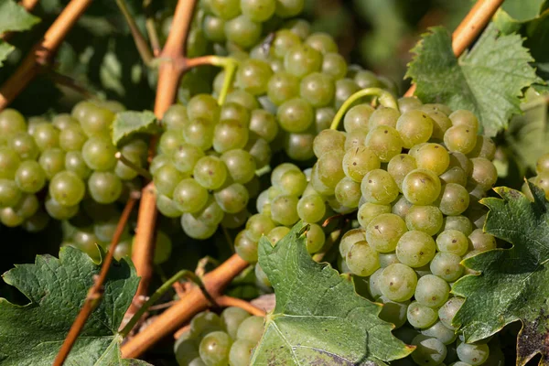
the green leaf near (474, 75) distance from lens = 0.39 m.
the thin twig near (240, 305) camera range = 0.36 m.
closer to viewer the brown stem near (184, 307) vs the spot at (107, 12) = The brown stem near (184, 307).
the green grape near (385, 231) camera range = 0.31 m.
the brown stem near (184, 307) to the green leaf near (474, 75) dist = 0.15 m.
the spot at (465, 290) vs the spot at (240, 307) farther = The spot at (240, 307).
